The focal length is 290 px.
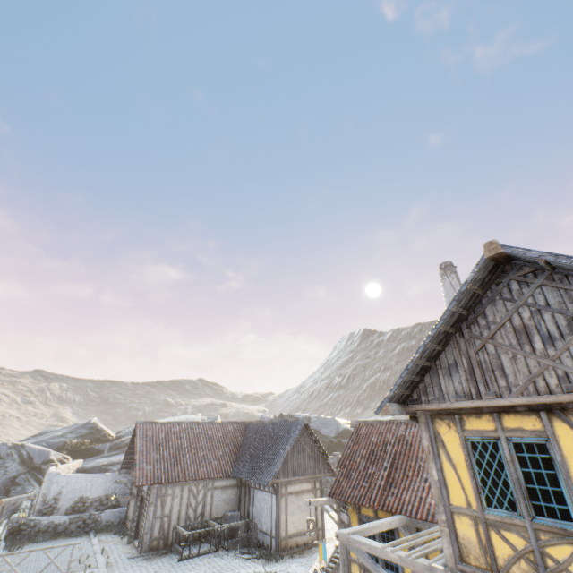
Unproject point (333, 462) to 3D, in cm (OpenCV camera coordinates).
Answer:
(462, 1729, 2816)

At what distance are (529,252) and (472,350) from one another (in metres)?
2.28

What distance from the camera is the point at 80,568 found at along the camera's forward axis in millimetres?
12898

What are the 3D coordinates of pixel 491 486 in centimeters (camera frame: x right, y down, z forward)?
(405, 395, 565)

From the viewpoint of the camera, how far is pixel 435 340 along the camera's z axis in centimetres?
659

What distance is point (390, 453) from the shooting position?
11719mm

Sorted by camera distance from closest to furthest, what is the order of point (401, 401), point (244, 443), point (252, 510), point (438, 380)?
1. point (438, 380)
2. point (401, 401)
3. point (252, 510)
4. point (244, 443)

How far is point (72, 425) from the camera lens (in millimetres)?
33688

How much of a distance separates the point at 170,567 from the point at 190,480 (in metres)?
3.75

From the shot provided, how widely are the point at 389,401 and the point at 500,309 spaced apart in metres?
3.23

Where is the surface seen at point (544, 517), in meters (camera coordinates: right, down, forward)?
(4.47, 3.99, 4.96)

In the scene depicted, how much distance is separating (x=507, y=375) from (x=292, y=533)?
14.5m

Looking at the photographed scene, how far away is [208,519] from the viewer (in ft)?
51.5

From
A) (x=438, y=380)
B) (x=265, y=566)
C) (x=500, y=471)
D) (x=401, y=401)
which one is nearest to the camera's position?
(x=500, y=471)

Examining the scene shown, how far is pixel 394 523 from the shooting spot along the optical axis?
897 cm

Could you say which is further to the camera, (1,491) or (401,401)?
(1,491)

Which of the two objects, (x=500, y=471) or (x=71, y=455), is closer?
(x=500, y=471)

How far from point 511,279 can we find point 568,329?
1.30 metres

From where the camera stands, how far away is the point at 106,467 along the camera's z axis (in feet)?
84.0

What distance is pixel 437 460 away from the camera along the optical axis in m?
6.54

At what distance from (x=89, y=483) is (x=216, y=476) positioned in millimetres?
8916

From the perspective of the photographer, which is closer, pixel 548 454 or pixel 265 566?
pixel 548 454

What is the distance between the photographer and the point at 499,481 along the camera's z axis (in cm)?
558
